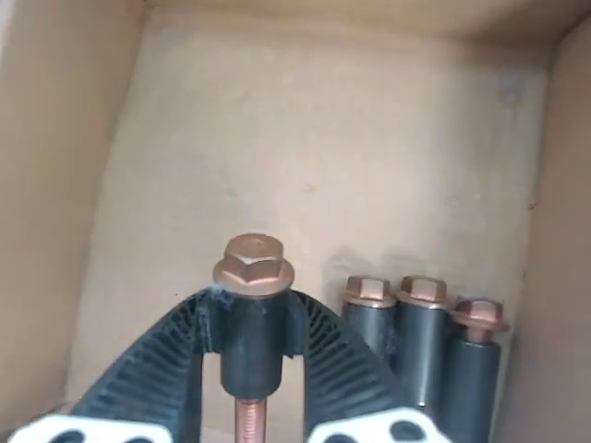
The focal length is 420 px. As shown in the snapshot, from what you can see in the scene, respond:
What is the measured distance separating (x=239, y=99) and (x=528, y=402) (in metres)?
0.181

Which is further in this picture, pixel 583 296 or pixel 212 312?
pixel 583 296

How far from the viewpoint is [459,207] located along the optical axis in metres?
0.186

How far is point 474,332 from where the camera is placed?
0.170 meters

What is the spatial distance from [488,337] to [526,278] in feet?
0.104

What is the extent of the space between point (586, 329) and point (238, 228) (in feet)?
0.463

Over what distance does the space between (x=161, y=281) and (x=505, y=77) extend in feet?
0.595

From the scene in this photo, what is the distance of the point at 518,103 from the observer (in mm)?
184

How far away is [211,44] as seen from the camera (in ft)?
0.660

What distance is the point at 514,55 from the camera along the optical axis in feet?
0.598

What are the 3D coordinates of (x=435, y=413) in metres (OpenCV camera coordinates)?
(0.059, 0.080, 0.172)

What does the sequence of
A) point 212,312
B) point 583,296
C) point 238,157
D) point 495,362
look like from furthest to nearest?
point 238,157
point 495,362
point 583,296
point 212,312

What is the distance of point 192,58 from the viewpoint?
0.664 ft

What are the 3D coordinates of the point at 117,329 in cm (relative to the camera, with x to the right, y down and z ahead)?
(-8.2, 5.3, 19.9)

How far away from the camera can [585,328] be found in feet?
0.473

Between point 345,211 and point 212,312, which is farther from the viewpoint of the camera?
point 345,211

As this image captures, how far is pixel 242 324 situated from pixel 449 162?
0.409 feet

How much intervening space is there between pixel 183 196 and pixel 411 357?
125mm

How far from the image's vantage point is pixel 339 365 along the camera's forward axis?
93 millimetres

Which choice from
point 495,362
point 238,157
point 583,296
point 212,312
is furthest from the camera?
point 238,157

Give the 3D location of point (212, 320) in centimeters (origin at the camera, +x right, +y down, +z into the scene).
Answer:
(-2.1, 2.8, 11.2)

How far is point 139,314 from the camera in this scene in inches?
7.81

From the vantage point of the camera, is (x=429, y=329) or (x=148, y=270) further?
(x=148, y=270)
